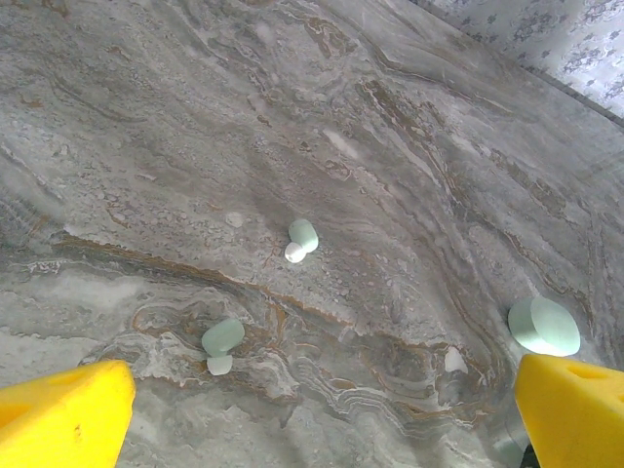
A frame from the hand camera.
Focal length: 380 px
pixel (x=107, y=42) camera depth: 0.235 m
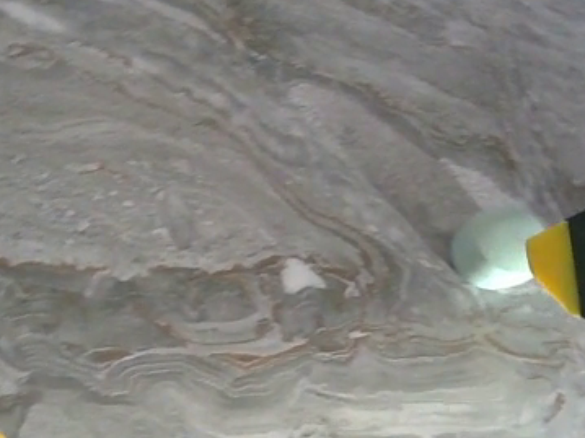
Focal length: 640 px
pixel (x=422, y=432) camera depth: 0.276 m
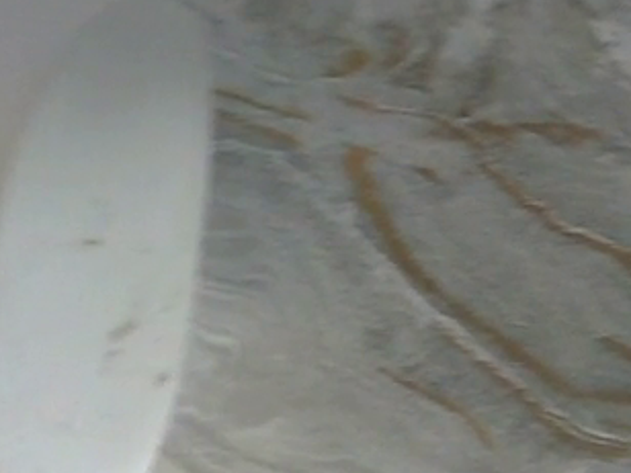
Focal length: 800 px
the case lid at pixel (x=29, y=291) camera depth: 0.061 m
